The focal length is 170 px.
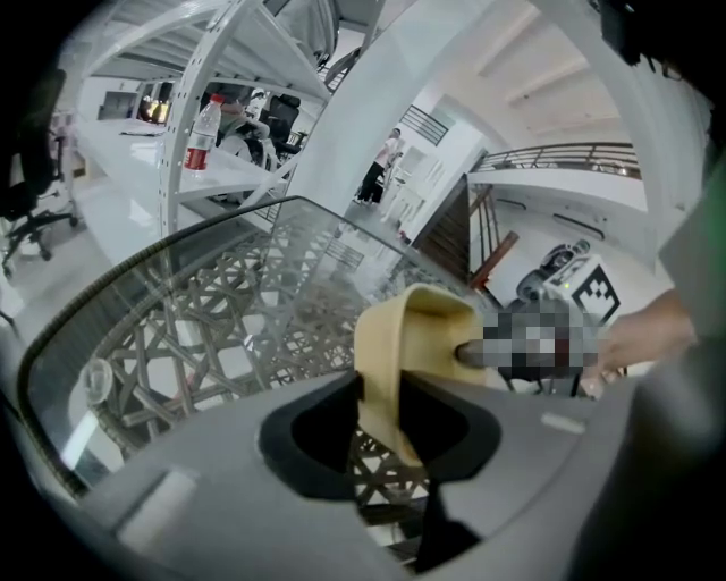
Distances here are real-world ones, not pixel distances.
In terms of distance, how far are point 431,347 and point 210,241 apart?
27.7 cm

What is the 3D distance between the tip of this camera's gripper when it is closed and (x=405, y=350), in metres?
0.029

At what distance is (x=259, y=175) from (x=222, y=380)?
750mm

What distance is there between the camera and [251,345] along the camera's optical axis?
0.423 ft

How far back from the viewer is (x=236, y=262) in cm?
17.6

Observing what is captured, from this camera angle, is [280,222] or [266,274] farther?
[280,222]

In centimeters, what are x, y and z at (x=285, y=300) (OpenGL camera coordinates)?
(-9.5, -1.1, -18.7)

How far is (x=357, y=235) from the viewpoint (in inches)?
18.68

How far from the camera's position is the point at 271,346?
0.461 ft

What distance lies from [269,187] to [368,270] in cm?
49.4

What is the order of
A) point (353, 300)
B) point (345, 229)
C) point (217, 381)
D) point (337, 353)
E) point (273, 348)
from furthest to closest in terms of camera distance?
1. point (345, 229)
2. point (353, 300)
3. point (337, 353)
4. point (273, 348)
5. point (217, 381)

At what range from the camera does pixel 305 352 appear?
15.8 cm

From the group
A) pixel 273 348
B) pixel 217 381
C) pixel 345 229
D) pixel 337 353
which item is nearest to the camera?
pixel 217 381

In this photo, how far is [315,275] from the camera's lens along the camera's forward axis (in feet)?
0.830

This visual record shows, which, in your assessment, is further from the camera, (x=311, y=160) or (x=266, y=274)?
(x=311, y=160)

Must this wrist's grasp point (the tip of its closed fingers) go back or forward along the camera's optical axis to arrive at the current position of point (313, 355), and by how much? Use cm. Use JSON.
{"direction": "forward", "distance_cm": 5.1}

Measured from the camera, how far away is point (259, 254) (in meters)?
0.208

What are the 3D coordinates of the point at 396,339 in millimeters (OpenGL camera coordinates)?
(17, -28, -94)

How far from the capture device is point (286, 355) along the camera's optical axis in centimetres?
14.4

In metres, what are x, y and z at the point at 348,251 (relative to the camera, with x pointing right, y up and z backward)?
(-0.041, 0.088, -0.377)

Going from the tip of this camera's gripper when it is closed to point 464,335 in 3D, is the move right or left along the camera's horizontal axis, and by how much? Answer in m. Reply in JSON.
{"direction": "right", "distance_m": 0.080}

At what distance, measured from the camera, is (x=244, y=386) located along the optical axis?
0.341ft

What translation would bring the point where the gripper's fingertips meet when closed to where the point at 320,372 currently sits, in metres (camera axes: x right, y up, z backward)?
(-0.053, -0.026, -0.041)

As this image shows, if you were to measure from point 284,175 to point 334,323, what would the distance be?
0.647 metres

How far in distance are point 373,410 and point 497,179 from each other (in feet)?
15.021

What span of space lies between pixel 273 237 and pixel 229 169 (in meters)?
0.512

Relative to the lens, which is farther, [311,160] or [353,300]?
[311,160]
